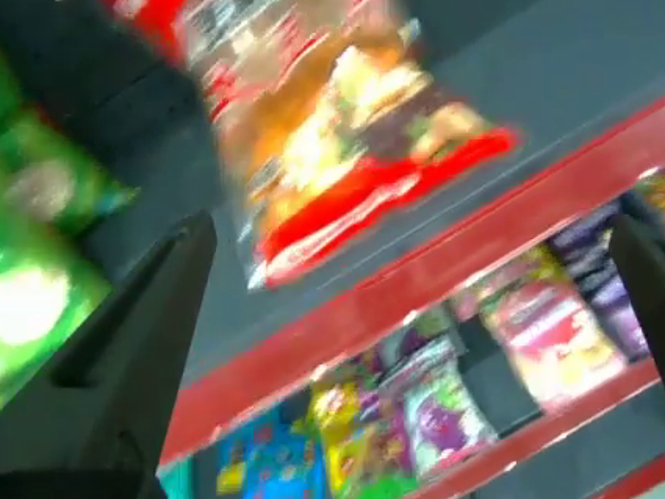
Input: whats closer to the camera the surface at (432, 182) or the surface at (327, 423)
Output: the surface at (432, 182)
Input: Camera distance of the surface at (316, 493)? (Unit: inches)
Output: approximately 25.7 inches
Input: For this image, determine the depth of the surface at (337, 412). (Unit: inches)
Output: approximately 27.6 inches
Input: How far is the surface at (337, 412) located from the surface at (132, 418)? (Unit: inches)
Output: approximately 25.5 inches
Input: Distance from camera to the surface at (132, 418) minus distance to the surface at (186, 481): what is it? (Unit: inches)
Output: approximately -26.8 inches
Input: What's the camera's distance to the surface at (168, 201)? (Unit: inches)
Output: approximately 17.7 inches
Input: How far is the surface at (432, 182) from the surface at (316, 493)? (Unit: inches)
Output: approximately 19.4 inches
